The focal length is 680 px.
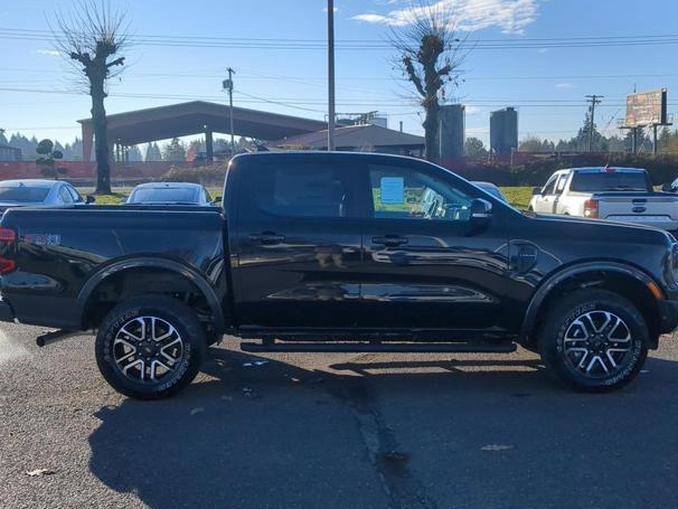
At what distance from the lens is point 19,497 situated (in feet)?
12.4

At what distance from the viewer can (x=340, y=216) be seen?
557cm

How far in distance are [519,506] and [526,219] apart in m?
2.60

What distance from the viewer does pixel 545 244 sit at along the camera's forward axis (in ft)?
18.0

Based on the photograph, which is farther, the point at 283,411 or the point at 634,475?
the point at 283,411

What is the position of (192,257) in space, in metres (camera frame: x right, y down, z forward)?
(-1.16, 0.03, 5.39)

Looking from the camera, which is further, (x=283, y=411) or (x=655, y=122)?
(x=655, y=122)

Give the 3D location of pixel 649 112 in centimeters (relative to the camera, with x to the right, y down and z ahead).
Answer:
(2532, -1159, 5529)

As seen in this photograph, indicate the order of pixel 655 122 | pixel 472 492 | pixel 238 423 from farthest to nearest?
pixel 655 122 → pixel 238 423 → pixel 472 492

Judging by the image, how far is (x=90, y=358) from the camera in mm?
6622

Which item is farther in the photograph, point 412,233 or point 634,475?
point 412,233

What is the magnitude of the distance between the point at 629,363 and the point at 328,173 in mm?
2899

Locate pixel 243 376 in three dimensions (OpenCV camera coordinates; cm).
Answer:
(-86, 110, 614)

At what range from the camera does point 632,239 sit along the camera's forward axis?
5.53 metres

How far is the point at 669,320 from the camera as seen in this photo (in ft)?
18.3

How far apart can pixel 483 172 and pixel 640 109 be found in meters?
22.8

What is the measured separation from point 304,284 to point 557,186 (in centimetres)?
1130

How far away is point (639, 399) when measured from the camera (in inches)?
213

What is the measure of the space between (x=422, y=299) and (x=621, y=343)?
1.66 meters

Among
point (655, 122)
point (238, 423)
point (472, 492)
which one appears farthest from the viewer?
point (655, 122)

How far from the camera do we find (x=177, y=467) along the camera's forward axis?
418 centimetres

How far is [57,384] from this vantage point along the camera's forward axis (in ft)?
19.1

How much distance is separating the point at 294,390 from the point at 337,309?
801mm
